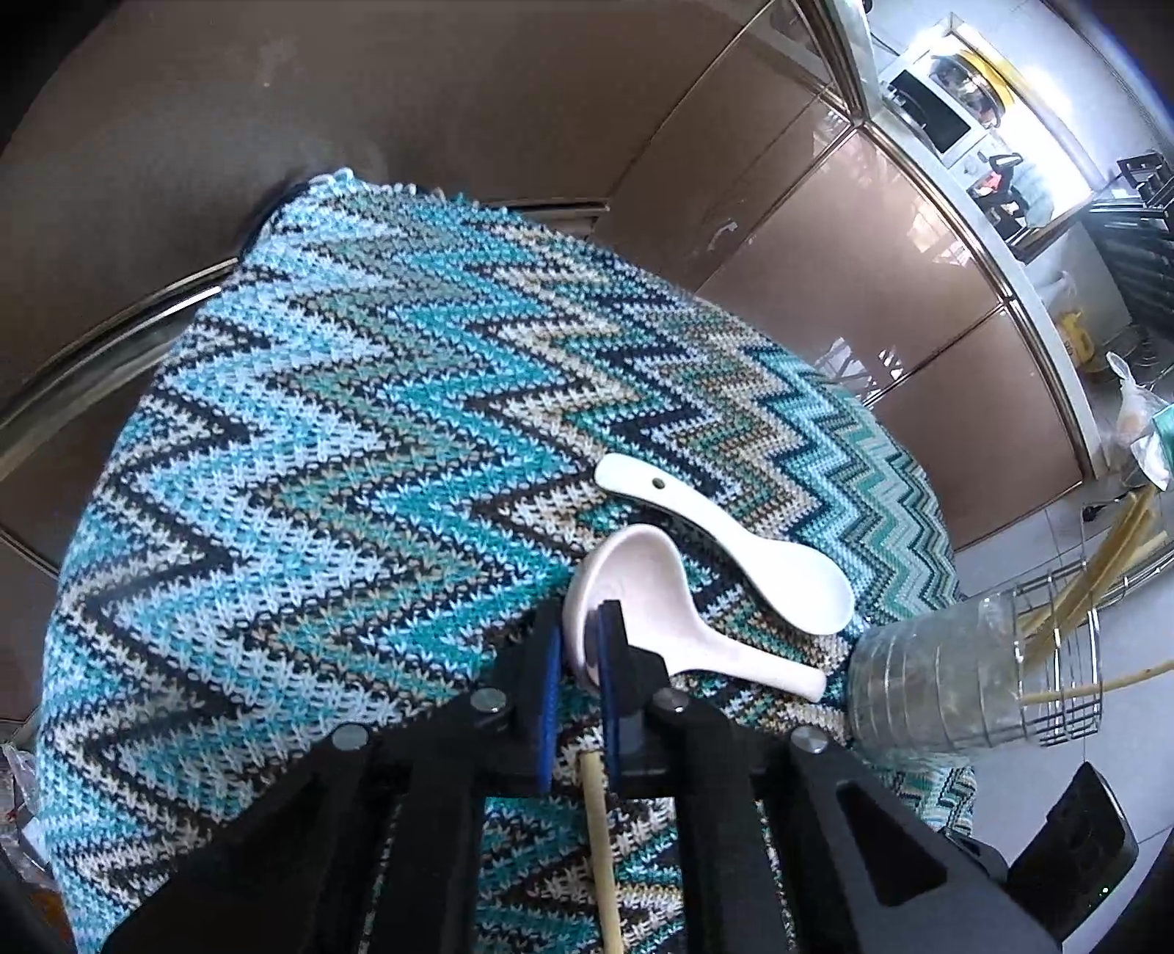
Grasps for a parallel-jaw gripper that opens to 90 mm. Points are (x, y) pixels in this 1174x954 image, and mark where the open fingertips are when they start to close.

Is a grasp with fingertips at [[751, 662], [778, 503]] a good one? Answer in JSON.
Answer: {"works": false, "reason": "blocked"}

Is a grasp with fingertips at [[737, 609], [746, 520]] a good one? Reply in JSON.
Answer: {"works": true}

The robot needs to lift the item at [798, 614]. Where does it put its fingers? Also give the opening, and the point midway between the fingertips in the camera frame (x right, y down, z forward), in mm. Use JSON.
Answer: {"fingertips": [[772, 633], [795, 536]], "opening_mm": 55, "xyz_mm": [90, 38, 181]}

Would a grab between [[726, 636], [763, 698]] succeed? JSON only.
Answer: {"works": false, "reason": "slips"}

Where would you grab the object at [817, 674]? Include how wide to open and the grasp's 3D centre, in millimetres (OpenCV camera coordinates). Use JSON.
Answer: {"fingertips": [[743, 713], [756, 627]], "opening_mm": 36, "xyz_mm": [65, 67, 155]}

